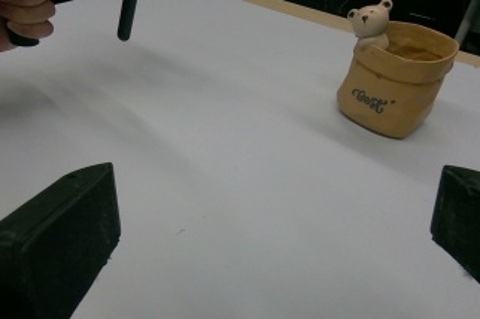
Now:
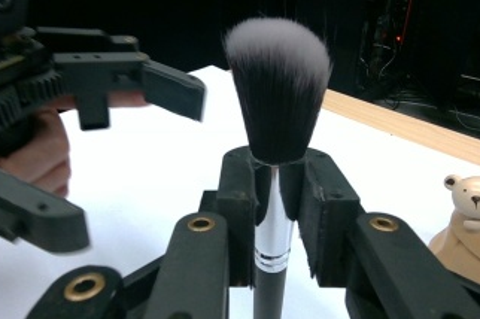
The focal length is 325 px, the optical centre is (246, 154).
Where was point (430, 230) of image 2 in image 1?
hidden
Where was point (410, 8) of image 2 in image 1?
out of view
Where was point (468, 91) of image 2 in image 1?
hidden
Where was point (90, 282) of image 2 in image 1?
on the gripper
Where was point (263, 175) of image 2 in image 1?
moved
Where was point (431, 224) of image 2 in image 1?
hidden
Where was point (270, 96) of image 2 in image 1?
moved
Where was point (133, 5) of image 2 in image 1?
out of view
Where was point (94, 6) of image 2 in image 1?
out of view
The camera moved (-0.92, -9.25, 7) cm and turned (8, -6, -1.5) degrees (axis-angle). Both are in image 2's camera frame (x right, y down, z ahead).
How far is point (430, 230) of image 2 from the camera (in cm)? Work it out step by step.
Match in image 1: hidden, so can't triangulate
Depth by eye: about 28.6 cm
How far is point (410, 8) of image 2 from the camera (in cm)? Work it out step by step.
Match in image 1: out of view, so can't triangulate
Depth by eye: about 178.5 cm
